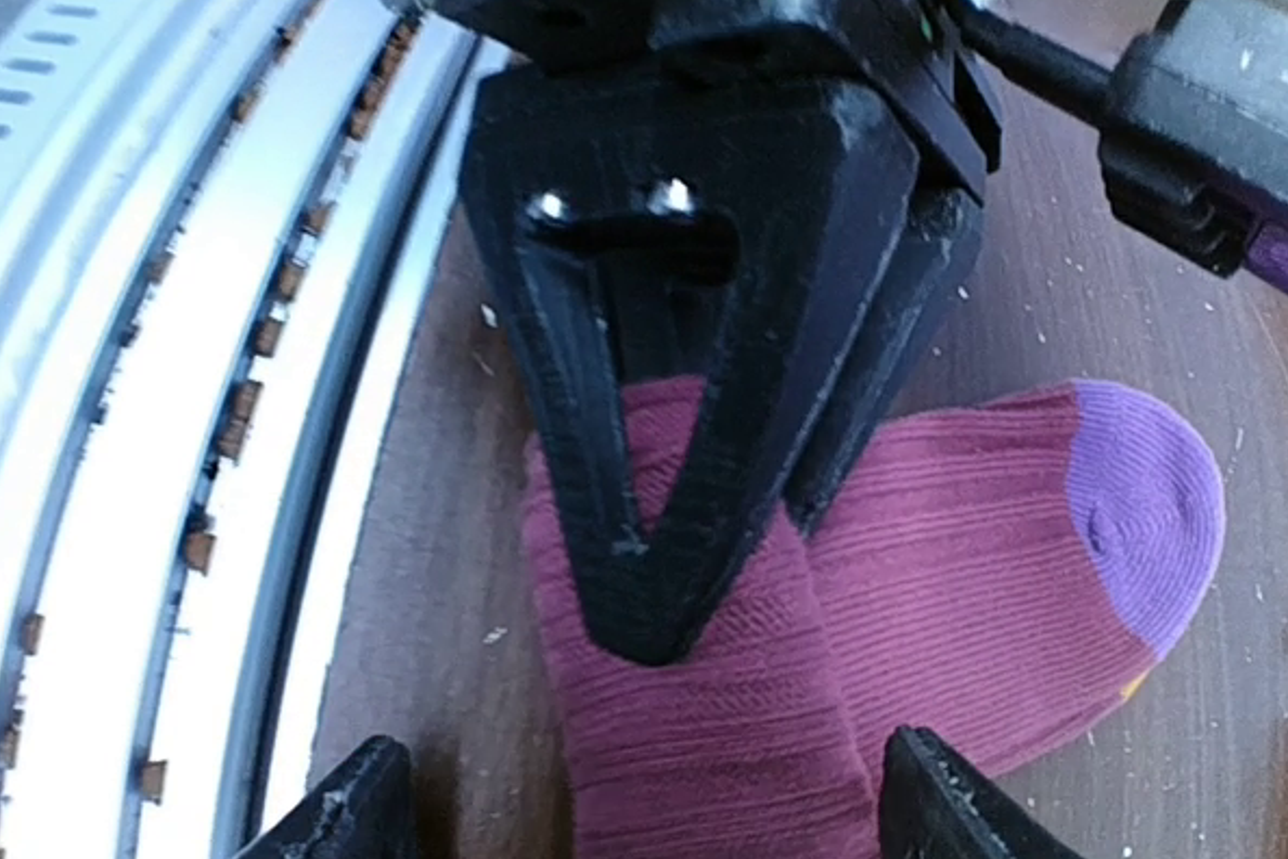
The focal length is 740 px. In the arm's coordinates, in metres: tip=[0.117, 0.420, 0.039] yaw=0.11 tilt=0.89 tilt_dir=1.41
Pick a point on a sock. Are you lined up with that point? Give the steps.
Sock: pixel (723, 790)
Spot straight below the gripper: (650, 779)
Offset right in the picture ≈ 0.008 m
Offset up in the picture ≈ -0.002 m
Picture right, in the arm's axes = (cos(yaw), sin(yaw)) = (cos(0.11), sin(0.11)) = (0.994, 0.110)
Picture up, in the arm's axes = (-sin(yaw), cos(yaw)) = (-0.110, 0.994)
Move = offset right × picture right + offset up × picture up = 0.008 × (0.994, 0.110) + (-0.002) × (-0.110, 0.994) = (0.008, -0.001) m
Target = tip + move = (0.117, 0.420) + (0.008, -0.001) = (0.125, 0.419) m
Length of the move = √(0.008² + (-0.001)²) = 0.008 m
Lined up (within 0.02 m)? 0.008 < 0.02, so yes
